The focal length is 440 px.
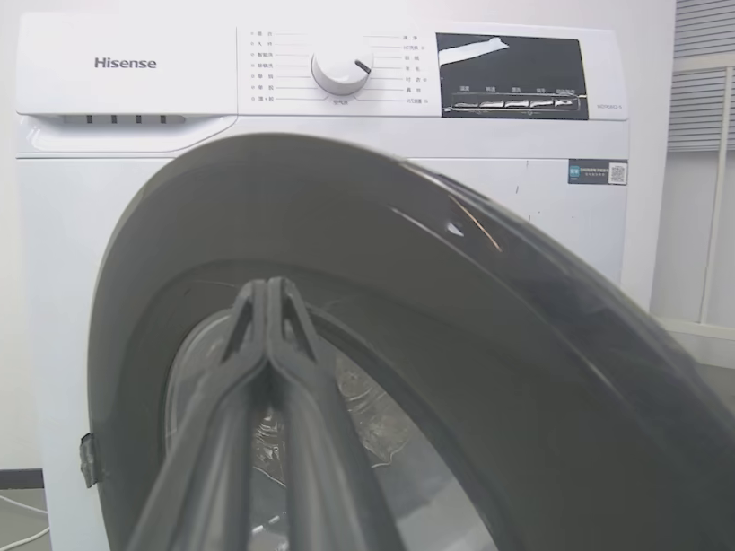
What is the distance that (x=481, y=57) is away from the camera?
455 millimetres

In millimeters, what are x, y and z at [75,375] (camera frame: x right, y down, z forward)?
(-281, 99, 385)

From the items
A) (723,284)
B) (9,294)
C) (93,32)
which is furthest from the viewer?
(723,284)

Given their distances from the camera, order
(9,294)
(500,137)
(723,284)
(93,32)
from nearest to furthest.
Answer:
(93,32)
(500,137)
(9,294)
(723,284)

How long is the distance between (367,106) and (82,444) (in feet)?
1.39

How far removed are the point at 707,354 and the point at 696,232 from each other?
0.46 m

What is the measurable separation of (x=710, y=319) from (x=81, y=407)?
2.15 meters

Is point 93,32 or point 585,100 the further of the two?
point 585,100

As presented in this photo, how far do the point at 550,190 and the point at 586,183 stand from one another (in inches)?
1.59

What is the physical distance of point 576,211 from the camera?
1.606 feet

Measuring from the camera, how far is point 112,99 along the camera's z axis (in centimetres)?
36.3

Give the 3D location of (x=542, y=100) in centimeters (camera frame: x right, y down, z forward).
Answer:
(17.4, -17.6, 47.0)

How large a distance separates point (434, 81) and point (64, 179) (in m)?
0.37

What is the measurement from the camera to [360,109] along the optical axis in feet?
1.39

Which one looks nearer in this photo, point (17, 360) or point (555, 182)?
point (555, 182)

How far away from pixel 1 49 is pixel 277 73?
0.81 m

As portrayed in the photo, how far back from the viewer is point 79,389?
38.7 centimetres

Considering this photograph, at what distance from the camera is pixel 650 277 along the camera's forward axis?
1288 millimetres

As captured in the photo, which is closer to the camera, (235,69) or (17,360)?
(235,69)

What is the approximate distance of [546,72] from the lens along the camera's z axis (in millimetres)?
472

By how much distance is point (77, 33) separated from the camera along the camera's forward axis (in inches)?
13.99

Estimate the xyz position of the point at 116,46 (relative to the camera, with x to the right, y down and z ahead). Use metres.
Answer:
(-0.230, -0.213, 0.364)

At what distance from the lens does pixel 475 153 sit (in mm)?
455
